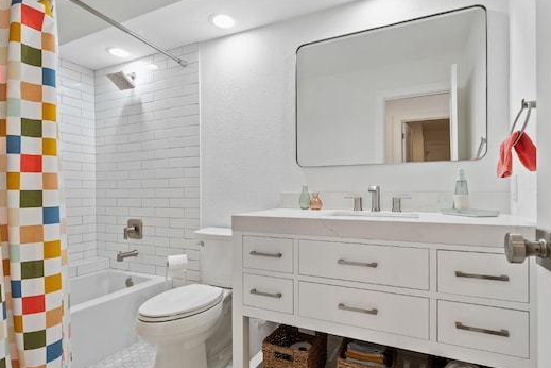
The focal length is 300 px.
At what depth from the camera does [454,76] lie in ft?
5.13

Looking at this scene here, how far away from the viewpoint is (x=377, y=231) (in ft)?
3.88

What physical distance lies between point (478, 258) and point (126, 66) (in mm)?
2983

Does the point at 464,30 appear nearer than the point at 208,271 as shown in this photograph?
Yes

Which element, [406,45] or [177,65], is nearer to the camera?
[406,45]

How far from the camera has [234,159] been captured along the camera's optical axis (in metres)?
2.22

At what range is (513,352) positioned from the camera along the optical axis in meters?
0.95

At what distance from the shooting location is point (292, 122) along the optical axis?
2.01m

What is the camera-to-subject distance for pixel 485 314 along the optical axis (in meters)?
1.00

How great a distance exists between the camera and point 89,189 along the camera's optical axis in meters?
2.91

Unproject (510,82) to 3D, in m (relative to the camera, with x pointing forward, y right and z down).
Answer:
(1.43, 1.15, -0.49)

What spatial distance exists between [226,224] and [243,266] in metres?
0.78

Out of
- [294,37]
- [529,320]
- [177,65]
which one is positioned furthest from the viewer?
[177,65]

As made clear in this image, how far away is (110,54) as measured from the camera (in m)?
2.64

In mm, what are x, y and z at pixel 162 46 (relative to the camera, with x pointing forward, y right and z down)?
(2515, -897, -1100)

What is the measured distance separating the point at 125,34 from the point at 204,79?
618 mm

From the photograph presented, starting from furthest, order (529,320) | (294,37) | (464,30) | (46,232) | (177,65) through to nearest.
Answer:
(177,65) → (294,37) → (464,30) → (46,232) → (529,320)

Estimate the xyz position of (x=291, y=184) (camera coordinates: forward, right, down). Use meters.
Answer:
(1.99, 0.11, 0.01)

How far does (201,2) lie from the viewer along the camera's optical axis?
1905mm

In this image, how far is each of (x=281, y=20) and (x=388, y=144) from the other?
3.64 feet

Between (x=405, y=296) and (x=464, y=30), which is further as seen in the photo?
(x=464, y=30)

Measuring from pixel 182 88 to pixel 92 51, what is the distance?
2.68 ft

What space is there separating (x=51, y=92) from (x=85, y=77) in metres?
1.99
